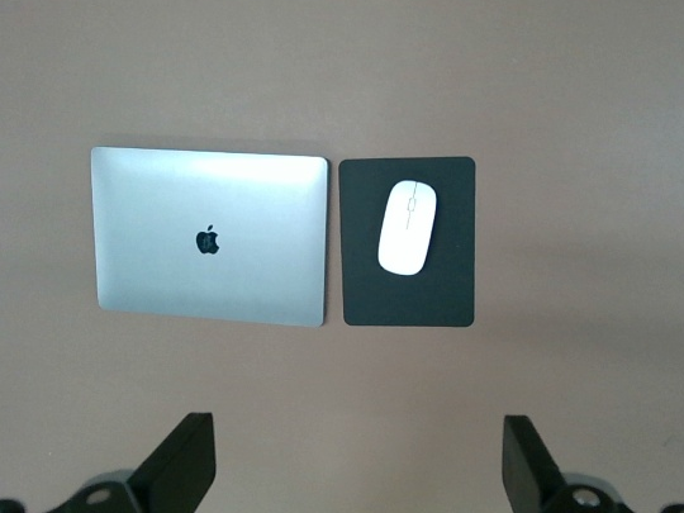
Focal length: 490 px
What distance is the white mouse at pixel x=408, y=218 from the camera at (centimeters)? The camera is 57.9 centimeters from the white mouse at pixel x=408, y=218.
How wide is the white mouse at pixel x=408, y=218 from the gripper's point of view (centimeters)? Something like 5.8 centimeters.
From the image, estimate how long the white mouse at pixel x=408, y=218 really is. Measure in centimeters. It comes to about 11.3 centimeters.
